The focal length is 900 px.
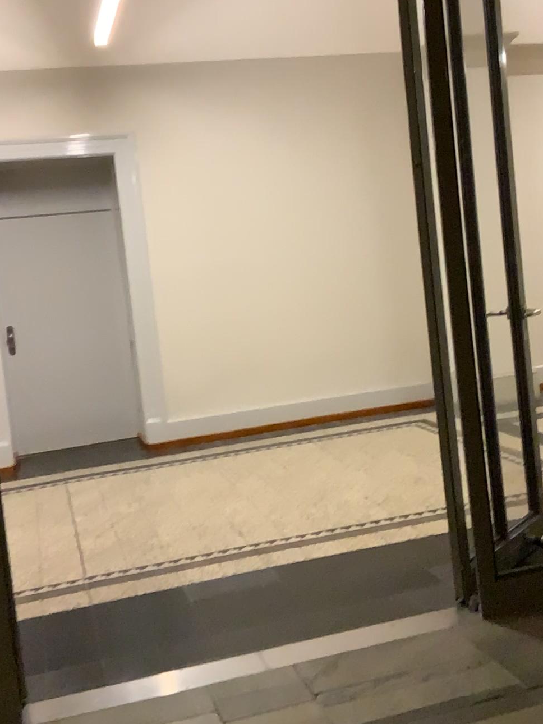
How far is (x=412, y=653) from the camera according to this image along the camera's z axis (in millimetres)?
3146

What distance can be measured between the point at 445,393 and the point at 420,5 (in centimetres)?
141

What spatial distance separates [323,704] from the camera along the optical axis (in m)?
2.87

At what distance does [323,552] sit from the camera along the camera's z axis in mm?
4242

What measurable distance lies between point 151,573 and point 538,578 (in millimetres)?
1750

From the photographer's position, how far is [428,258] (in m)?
3.32

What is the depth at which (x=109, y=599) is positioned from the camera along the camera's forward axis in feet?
12.8

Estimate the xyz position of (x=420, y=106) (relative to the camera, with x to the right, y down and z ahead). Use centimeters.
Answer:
(55, -94, 327)

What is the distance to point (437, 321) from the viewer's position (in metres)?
3.36

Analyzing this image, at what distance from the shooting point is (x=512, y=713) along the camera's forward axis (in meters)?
2.69

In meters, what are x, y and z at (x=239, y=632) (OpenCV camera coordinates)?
(-0.12, 1.02, 3.46)

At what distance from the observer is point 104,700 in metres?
3.04

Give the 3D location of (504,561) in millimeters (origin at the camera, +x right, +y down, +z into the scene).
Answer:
(896, 763, 3494)

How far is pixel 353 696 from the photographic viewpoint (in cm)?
290
